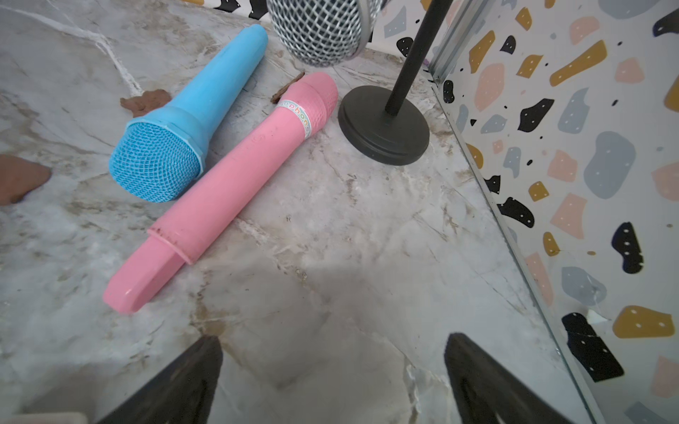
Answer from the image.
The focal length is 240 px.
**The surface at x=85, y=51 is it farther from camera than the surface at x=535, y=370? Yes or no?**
yes

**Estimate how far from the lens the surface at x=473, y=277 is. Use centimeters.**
~21.4 cm

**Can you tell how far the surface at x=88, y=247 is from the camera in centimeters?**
~14.7 cm

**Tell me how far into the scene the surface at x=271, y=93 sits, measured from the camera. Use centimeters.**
~26.2 cm

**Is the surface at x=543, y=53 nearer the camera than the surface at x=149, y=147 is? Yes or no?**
no

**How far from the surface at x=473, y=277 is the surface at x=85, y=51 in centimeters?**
~41.1 cm

